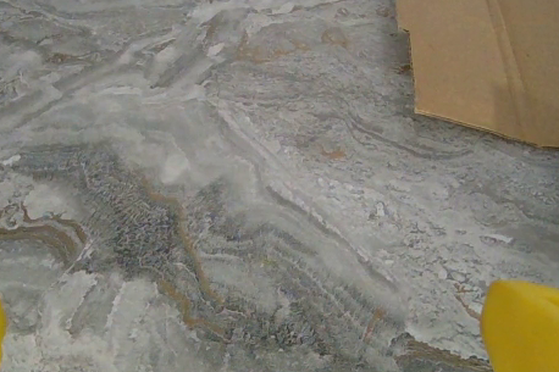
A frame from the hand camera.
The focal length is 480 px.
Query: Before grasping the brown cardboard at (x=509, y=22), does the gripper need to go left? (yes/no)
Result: no
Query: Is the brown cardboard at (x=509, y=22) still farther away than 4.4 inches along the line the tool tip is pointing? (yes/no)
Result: yes
